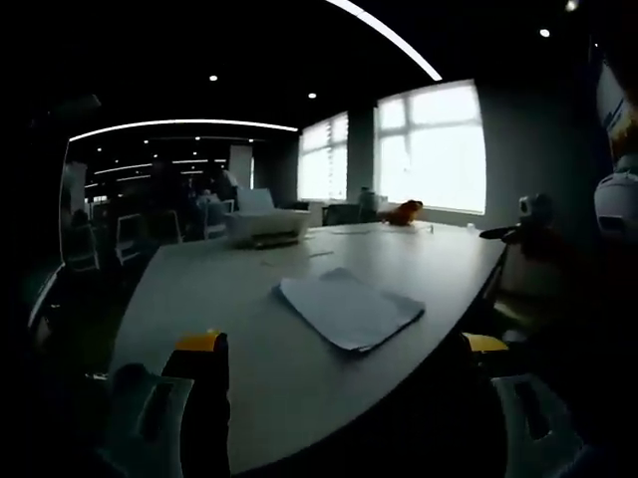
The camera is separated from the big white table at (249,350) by 26.6 cm.
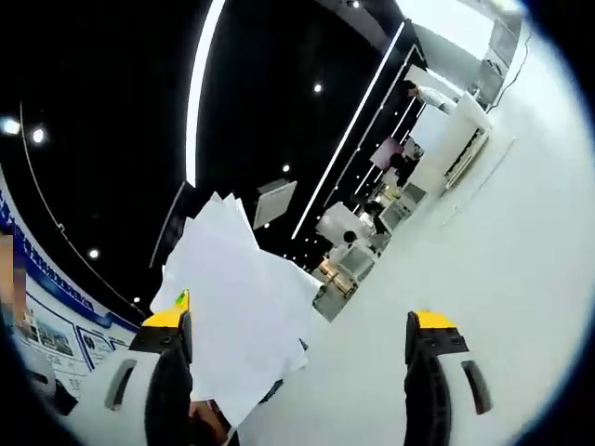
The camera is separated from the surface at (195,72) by 105.7 cm.
